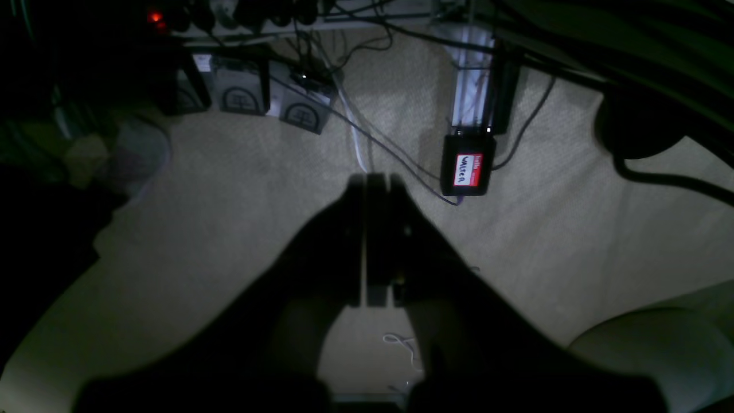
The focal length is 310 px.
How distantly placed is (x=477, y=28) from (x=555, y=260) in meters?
0.64

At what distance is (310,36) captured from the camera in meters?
0.56

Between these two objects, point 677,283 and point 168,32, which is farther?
point 677,283

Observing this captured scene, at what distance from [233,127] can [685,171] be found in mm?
995

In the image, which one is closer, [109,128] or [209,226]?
[109,128]

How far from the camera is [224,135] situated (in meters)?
0.67

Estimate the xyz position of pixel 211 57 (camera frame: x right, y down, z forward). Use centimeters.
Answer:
(-28.1, -26.5, 53.7)

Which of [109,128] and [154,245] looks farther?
[154,245]

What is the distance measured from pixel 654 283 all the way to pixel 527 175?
546 millimetres

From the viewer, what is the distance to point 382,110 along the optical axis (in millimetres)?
629

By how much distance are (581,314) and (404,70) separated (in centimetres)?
89.6

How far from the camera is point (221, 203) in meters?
0.76

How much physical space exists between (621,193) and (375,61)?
63.8 cm

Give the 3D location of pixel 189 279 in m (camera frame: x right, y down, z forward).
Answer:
(-0.547, 0.208, 0.924)

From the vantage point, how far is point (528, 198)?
73.9 centimetres

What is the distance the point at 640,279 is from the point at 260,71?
108.4cm

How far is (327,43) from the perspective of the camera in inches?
22.22

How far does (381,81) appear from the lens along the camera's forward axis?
1.960ft

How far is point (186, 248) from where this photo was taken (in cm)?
85.2

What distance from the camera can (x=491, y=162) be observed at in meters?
0.61

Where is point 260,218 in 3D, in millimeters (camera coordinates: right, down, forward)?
(-284, 23, 783)
